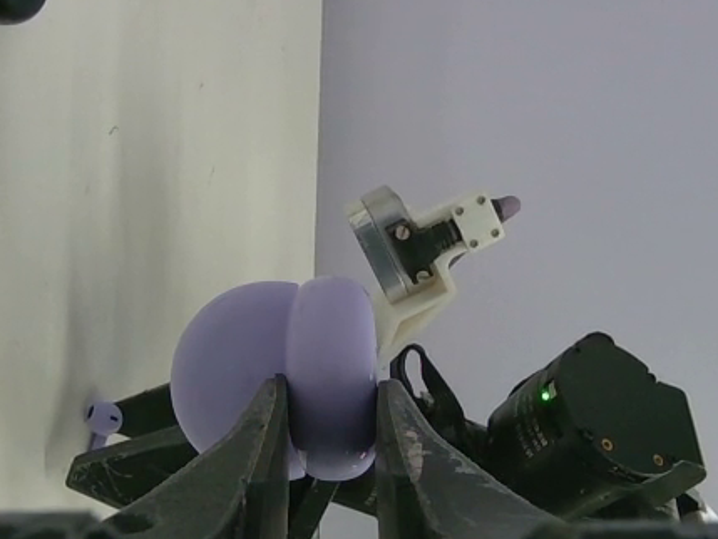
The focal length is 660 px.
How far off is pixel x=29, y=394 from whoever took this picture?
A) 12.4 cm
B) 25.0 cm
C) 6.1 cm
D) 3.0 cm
B)

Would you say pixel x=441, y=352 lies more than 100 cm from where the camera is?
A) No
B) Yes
A)

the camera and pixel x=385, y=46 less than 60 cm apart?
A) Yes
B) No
B)

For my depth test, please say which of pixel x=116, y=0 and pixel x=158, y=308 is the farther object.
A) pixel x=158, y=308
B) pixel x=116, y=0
A)

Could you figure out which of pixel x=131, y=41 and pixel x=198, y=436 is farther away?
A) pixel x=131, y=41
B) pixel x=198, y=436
A)

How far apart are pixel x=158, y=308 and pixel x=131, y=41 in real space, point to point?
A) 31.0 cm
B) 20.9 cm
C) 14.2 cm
C)

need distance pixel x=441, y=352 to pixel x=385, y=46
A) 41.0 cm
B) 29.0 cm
A)

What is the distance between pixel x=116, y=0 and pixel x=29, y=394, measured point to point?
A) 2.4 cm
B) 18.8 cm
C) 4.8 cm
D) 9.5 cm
B)

